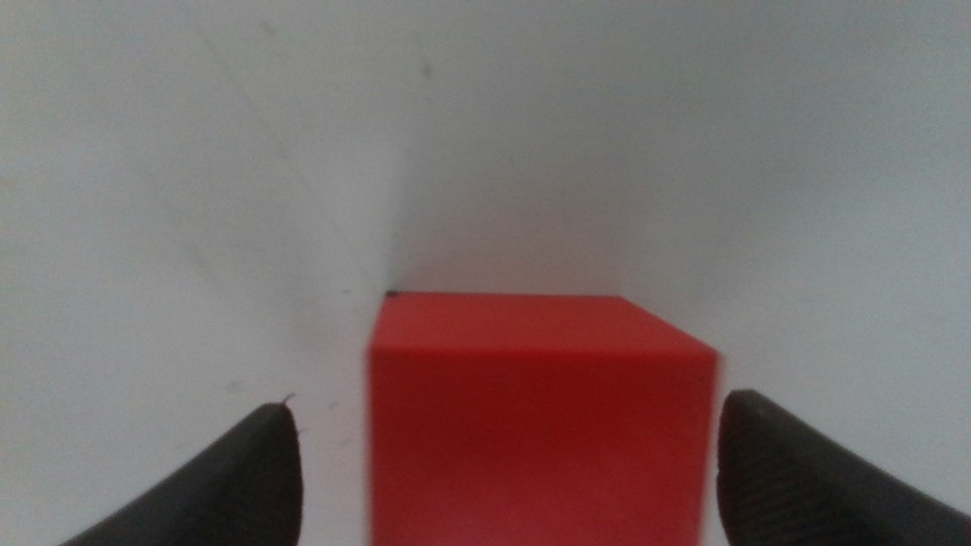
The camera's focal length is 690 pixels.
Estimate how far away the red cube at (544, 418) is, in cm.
11.7
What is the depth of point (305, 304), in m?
0.144
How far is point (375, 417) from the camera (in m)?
0.109
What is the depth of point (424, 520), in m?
0.112
